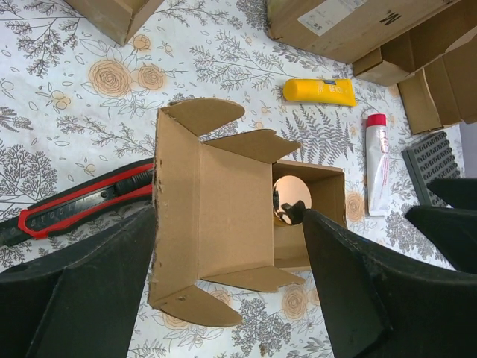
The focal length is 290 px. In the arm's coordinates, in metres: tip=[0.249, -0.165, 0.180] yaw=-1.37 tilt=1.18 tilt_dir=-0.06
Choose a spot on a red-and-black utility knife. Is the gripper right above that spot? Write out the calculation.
Red-and-black utility knife: at (54, 216)
Spot straight below the gripper: (187, 224)
Gap right in the picture ~ -0.078 m
Gap up in the picture ~ 0.009 m
Picture right, in the arm's axes = (cos(yaw), sin(yaw)) = (cos(-1.37), sin(-1.37)) = (0.199, -0.980)
Picture up, in the arm's axes = (-sin(yaw), cos(yaw)) = (0.980, 0.199)
Move = gap right * picture right + gap up * picture up = -0.078 * (0.199, -0.980) + 0.009 * (0.980, 0.199) = (-0.007, 0.078) m
Goal = tip + move = (0.249, -0.165) + (-0.007, 0.078) = (0.242, -0.087) m
Length of the move = sqrt((-0.007)**2 + 0.078**2) = 0.078 m
Lined up (within 0.02 m)? 0.078 >= 0.02, so no
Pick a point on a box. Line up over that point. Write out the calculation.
Box: at (218, 231)
Spot straight below the gripper: (187, 224)
Gap right in the picture ~ 0.032 m
Gap up in the picture ~ -0.002 m
Picture right, in the arm's axes = (cos(yaw), sin(yaw)) = (cos(-1.37), sin(-1.37)) = (0.199, -0.980)
Picture up, in the arm's axes = (-sin(yaw), cos(yaw)) = (0.980, 0.199)
Move = gap right * picture right + gap up * picture up = 0.032 * (0.199, -0.980) + (-0.002) * (0.980, 0.199) = (0.004, -0.032) m
Goal = tip + move = (0.249, -0.165) + (0.004, -0.032) = (0.253, -0.197) m
Length of the move = sqrt(0.004**2 + (-0.032)**2) = 0.032 m
Already lined up (within 0.02 m)? 0.032 >= 0.02, so no
